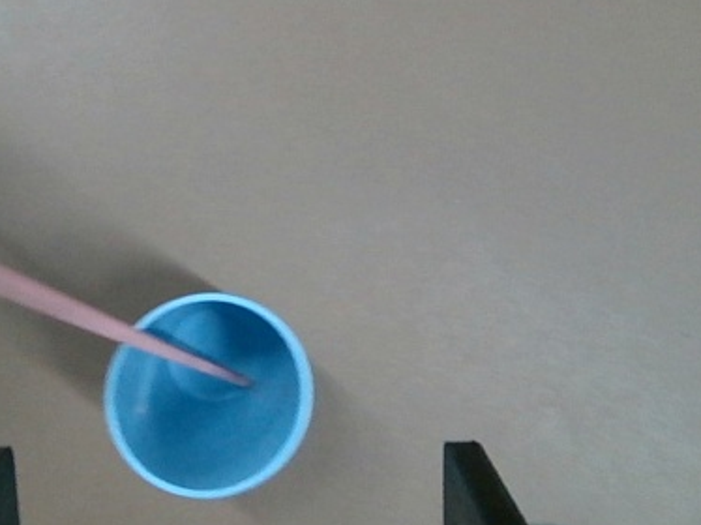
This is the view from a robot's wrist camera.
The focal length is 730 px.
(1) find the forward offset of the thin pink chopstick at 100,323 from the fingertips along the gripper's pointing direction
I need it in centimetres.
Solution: About 7.4 centimetres.
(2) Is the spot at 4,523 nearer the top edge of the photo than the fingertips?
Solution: No.
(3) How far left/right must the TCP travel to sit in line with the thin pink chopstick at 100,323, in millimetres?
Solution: Left by 48 millimetres.
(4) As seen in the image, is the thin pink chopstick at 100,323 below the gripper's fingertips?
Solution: No.
